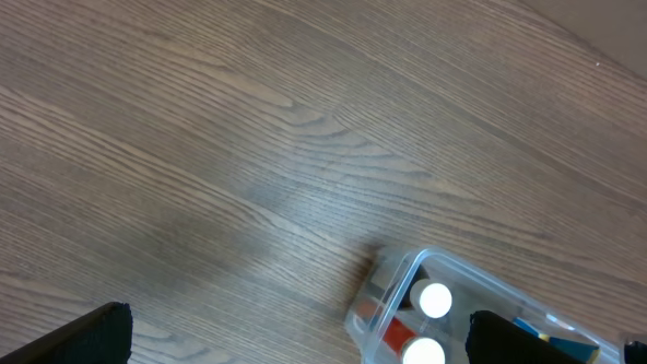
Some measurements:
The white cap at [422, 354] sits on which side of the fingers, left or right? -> right
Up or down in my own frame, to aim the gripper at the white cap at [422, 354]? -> down
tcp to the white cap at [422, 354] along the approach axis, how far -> 4.8 in
